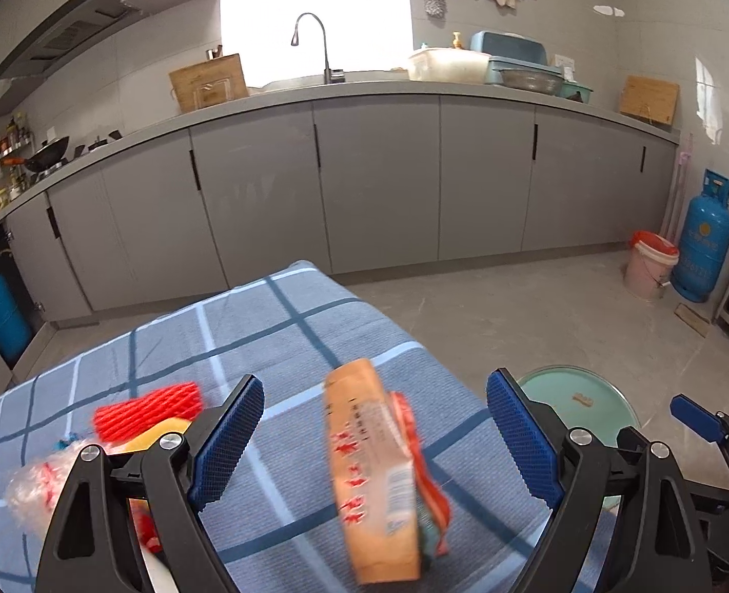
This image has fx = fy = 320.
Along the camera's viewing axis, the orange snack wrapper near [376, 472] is 0.181 metres out.
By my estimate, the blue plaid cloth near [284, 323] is 0.351 metres from the camera.
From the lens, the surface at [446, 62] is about 0.840 metres away.
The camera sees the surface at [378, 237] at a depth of 1.171 metres.
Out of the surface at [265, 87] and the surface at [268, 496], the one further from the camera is the surface at [265, 87].
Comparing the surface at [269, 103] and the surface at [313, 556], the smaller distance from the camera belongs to the surface at [313, 556].
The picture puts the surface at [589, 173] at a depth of 1.097 metres.
